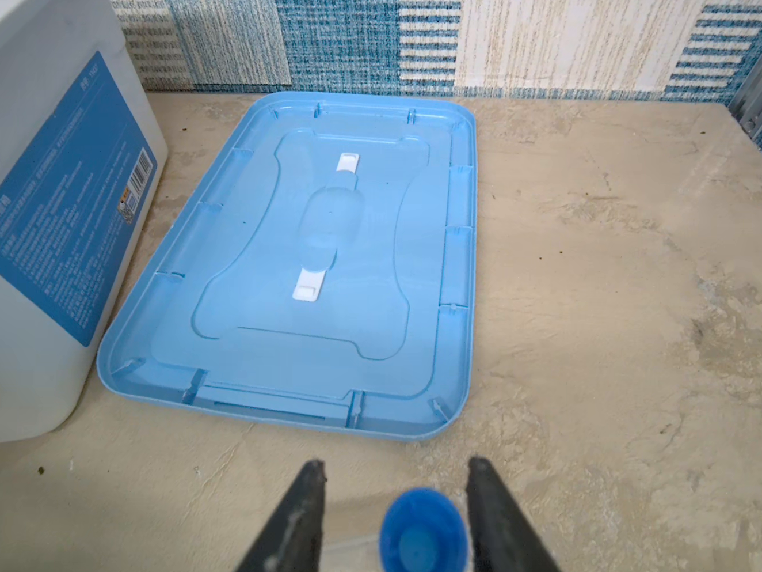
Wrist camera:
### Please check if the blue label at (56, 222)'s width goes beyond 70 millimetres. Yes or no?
yes

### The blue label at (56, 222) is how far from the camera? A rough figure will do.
approx. 9 inches

